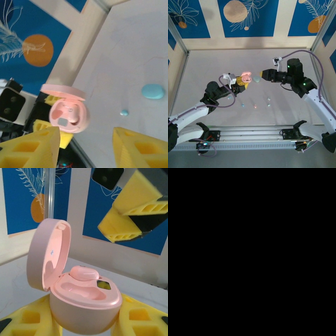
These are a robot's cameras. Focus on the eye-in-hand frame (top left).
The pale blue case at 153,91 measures 4.2 cm across.
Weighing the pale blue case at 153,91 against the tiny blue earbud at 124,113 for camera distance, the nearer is the pale blue case.
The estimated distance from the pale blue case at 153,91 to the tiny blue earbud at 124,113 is 11.2 cm.
